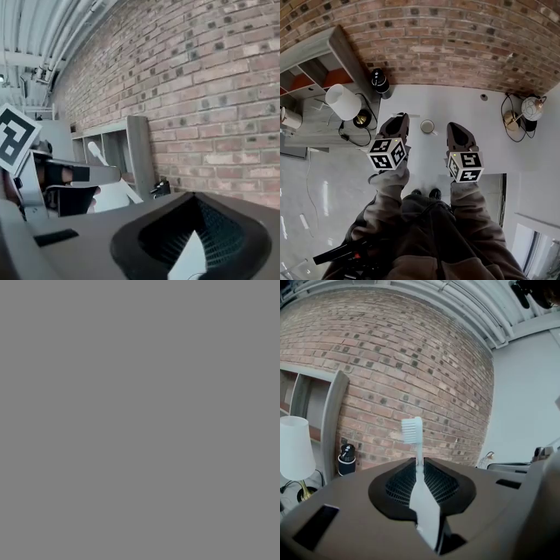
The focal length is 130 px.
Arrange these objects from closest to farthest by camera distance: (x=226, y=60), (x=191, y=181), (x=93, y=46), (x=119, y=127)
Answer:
(x=226, y=60) → (x=191, y=181) → (x=119, y=127) → (x=93, y=46)

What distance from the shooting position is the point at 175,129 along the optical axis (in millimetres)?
598

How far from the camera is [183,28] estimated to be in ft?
1.650

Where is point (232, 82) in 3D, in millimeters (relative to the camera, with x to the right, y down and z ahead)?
(325, -219, 374)

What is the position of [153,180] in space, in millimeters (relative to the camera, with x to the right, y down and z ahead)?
(65, 219, 719)

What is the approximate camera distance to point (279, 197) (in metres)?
0.280

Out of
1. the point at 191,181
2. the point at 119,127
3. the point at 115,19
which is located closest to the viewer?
the point at 191,181

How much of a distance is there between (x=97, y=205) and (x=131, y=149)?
11.08 inches

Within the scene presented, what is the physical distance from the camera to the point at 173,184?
0.648 metres

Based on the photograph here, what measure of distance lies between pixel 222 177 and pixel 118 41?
1.139 metres

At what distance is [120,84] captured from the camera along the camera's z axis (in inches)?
35.36

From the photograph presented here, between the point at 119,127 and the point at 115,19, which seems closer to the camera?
the point at 119,127

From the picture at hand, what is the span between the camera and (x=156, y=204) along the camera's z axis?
90 millimetres

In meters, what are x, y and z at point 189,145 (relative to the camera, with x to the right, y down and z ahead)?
(0.210, 0.027, 0.551)

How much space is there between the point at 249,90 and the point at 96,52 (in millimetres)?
1357

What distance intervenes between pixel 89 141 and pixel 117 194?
24.12 inches

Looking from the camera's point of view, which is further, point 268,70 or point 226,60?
point 226,60

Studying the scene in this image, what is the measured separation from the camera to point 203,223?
8.3cm

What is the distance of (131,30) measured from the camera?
794 mm

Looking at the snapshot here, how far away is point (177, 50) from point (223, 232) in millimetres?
690

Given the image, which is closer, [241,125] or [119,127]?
[241,125]

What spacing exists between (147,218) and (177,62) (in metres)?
0.645

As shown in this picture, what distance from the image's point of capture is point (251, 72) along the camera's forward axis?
31.5cm
